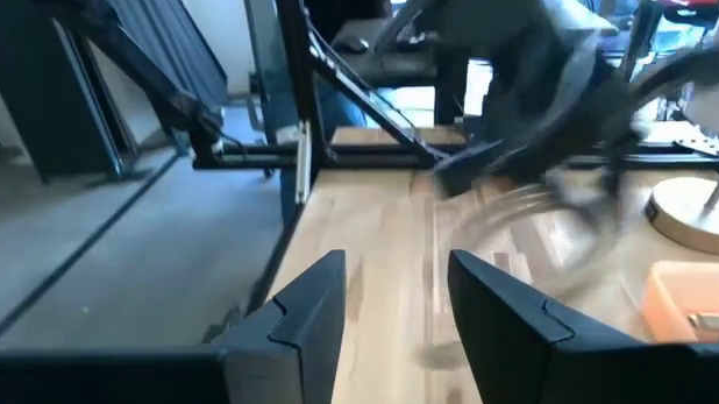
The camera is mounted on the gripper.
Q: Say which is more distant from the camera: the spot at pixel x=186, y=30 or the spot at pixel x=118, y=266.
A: the spot at pixel x=186, y=30
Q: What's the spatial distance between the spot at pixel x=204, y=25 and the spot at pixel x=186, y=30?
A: 0.20 m
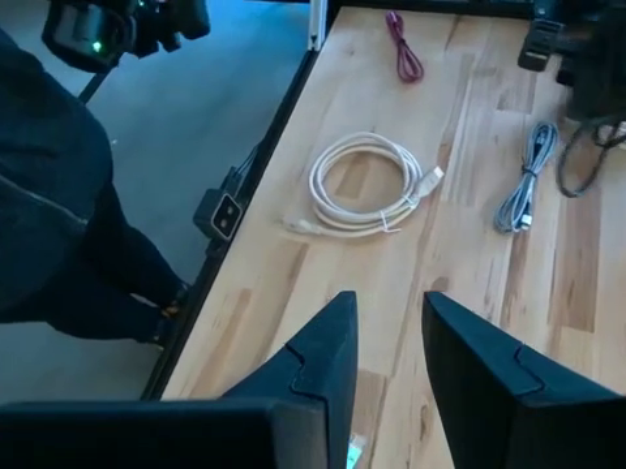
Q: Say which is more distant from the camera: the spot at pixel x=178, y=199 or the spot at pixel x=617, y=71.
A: the spot at pixel x=178, y=199
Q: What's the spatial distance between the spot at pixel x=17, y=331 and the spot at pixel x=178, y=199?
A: 0.72 m
